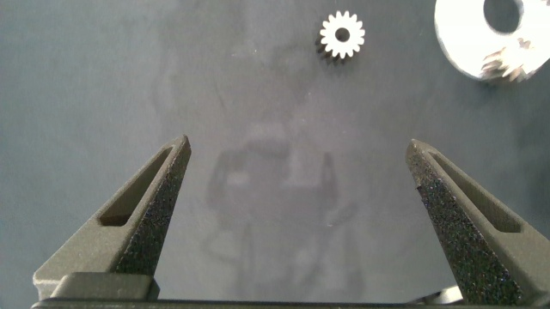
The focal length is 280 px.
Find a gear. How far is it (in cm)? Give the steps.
Pixel: (342, 33)
Edge pixels: (320, 35), (363, 35)
Apparent span = 363 - 320 = 43 px
Physical span: about 4.1 cm
Depth = focal length * physical span / apparent span = 280 * 4.1 / 43 = 26.7 cm
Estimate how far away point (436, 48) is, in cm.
29.3
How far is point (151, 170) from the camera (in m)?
0.098
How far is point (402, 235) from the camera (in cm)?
30.5
